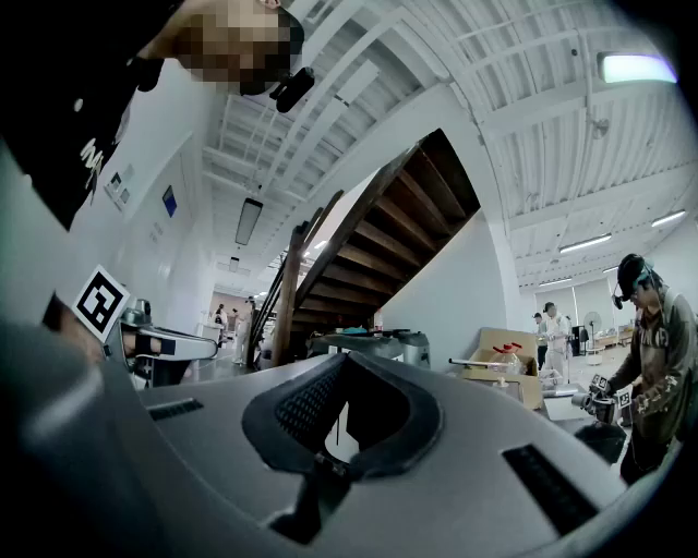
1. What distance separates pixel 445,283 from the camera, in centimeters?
181.0 centimeters.
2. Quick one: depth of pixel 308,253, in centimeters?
193.9 centimeters.
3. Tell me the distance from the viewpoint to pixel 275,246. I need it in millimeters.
2959 millimeters.
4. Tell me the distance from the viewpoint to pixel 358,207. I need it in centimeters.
129.8 centimeters.
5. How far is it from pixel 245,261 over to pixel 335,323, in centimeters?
313.1 centimeters.
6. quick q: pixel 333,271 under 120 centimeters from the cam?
No.
